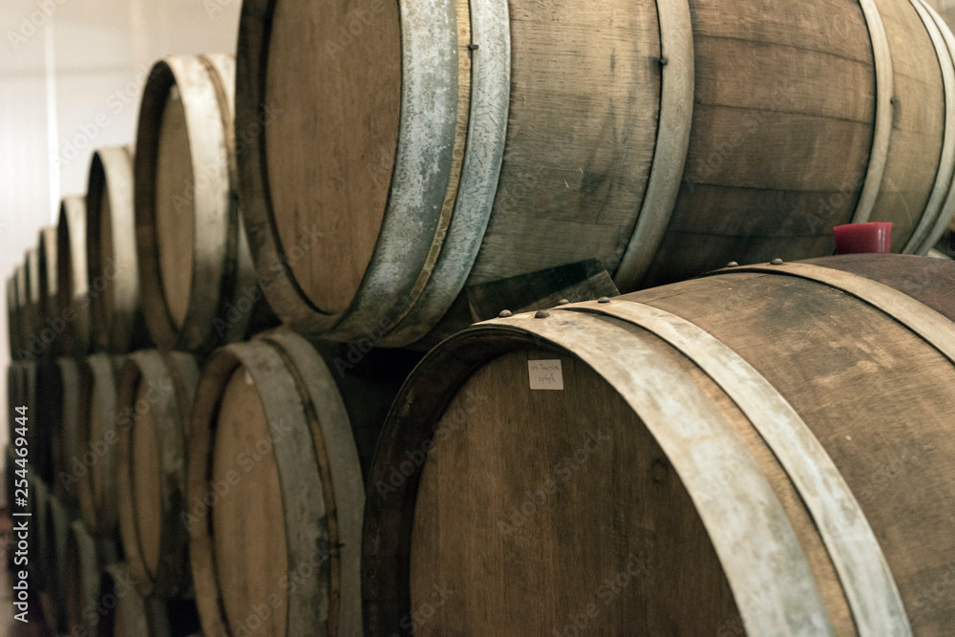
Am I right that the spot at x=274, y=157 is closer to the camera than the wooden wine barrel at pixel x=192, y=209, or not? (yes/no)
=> yes
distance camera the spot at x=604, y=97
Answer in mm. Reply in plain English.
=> The spot at x=604, y=97 lies at roughly 1468 mm from the camera.
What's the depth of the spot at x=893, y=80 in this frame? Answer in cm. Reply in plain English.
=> The spot at x=893, y=80 appears at a camera distance of 168 cm.
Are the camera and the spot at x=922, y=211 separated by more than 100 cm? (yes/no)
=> yes
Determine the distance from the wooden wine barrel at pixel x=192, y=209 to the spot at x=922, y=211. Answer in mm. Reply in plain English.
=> A string stretched from the wooden wine barrel at pixel x=192, y=209 to the spot at x=922, y=211 would measure 1298 mm.
